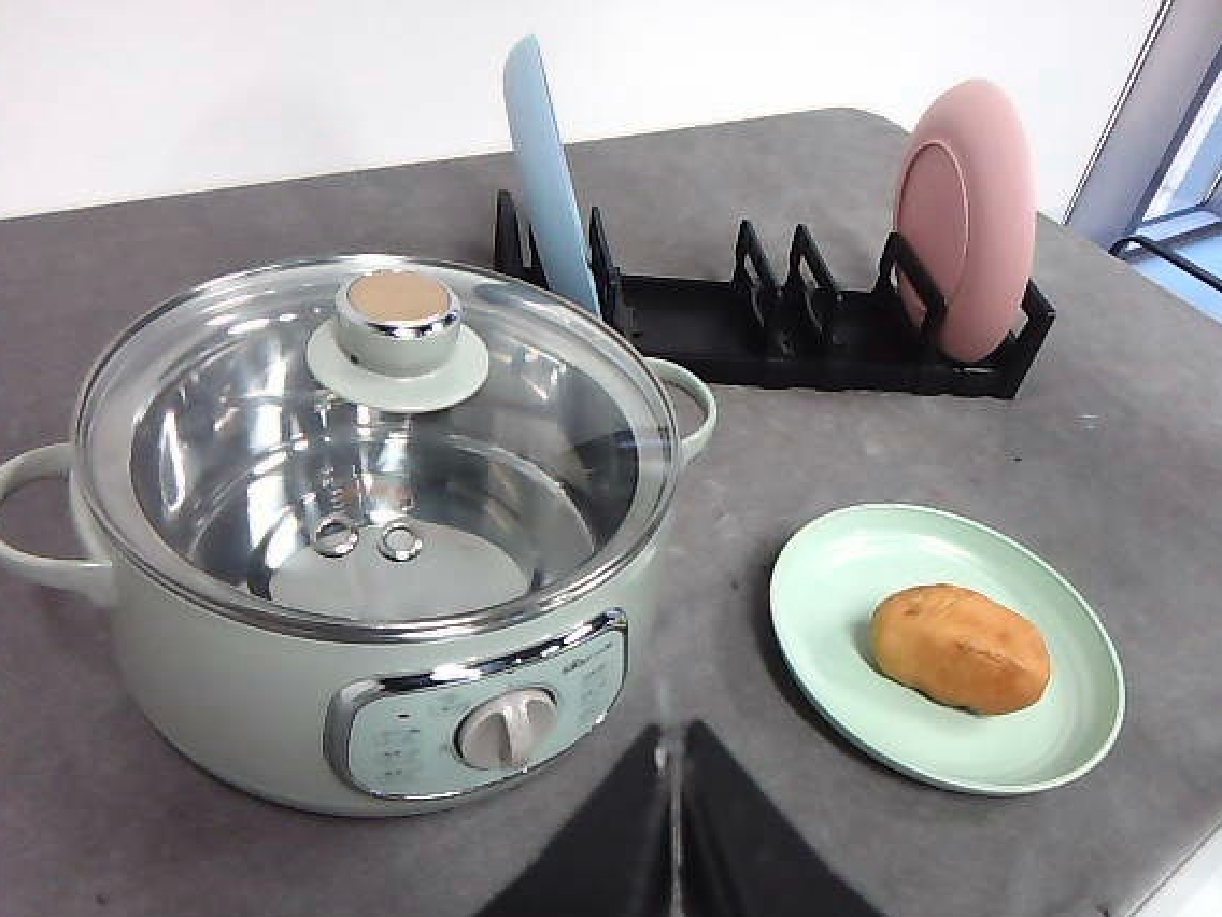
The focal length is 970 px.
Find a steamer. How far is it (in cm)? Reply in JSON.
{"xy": [233, 670], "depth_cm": 34.8}
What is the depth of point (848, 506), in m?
0.655
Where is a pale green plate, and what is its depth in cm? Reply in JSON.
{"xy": [833, 569], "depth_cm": 59.8}
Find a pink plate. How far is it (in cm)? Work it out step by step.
Pixel: (967, 242)
Edge pixels: (964, 82), (964, 360)
Span in the image = 360 - 82 = 278 px
True span ≈ 19.3 cm
Distance = focal length · true span / span in the image = 970 · 19.3 / 278 = 67.3 cm
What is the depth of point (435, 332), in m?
0.374
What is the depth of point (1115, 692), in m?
0.541
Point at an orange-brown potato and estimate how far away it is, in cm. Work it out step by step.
Pixel: (960, 649)
Edge pixels: (878, 607), (1043, 690)
Span in the image = √((1043 - 878)² + (690 - 607)²) = 185 px
True span ≈ 9.4 cm
Distance = focal length · true span / span in the image = 970 · 9.4 / 185 = 49.3 cm
